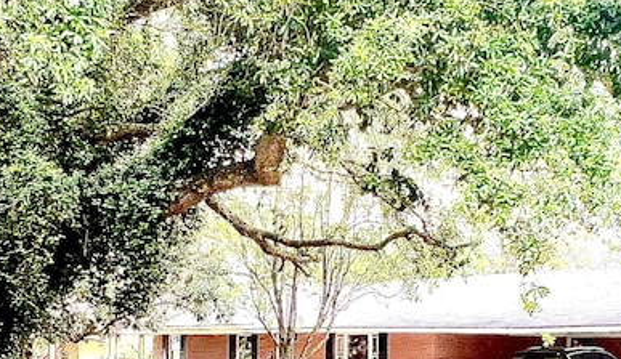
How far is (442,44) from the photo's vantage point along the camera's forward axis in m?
9.48

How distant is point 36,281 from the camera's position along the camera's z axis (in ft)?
45.5

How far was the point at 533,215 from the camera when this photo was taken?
31.4 feet

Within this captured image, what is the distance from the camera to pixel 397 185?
49.3 feet

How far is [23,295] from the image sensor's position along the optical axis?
13990 mm

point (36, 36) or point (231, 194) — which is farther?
point (231, 194)

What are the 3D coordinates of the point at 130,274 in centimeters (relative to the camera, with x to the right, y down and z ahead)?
(-278, 148, 1533)

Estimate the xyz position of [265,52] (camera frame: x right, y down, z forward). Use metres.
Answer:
(-0.51, -1.45, 11.38)

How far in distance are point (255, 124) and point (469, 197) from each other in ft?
12.3

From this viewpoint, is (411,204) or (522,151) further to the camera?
(411,204)

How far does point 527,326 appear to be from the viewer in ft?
70.0

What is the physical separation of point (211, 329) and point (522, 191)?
75.4 ft

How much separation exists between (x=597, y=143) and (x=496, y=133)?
928mm

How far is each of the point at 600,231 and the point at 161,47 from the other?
680 cm

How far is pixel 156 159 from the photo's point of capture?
47.1 ft

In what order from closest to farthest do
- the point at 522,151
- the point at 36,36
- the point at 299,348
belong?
1. the point at 36,36
2. the point at 522,151
3. the point at 299,348

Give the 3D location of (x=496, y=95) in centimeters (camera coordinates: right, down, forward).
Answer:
(170, -77, 914)

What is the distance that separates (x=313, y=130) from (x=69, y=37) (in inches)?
176

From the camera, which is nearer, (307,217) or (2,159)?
(2,159)

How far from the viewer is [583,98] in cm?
953

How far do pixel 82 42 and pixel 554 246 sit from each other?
721 cm

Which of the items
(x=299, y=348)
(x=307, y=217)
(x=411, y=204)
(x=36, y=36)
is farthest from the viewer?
(x=299, y=348)

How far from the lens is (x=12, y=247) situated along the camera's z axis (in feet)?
44.1
